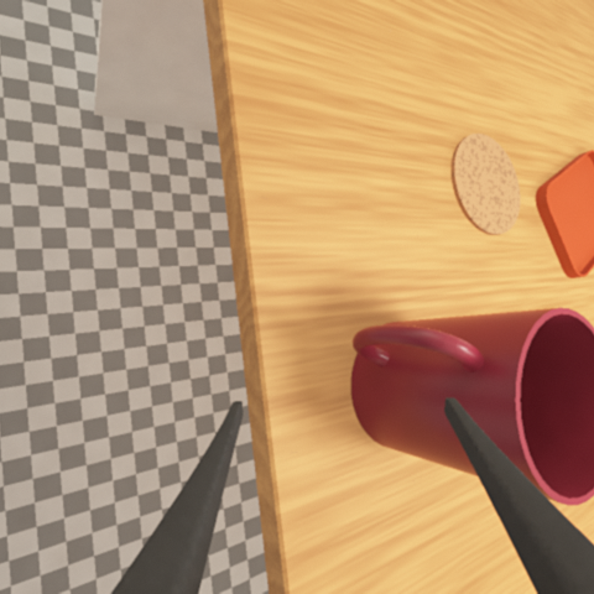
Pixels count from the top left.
How far forward, along the gripper's axis, is the coaster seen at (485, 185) from the tips of the jaws? Reply in plain English. Only counting the approach direction, the coaster is forward of the fingertip plane by 25.3 cm.
How far am I from the mug seen at (489, 392), measured at the fingertips? Reply in plain English. Right now, the mug seen at (489, 392) is 7.8 cm from the gripper tips.
Is the gap between the fingertips and the tray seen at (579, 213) smaller than 20 cm? nope
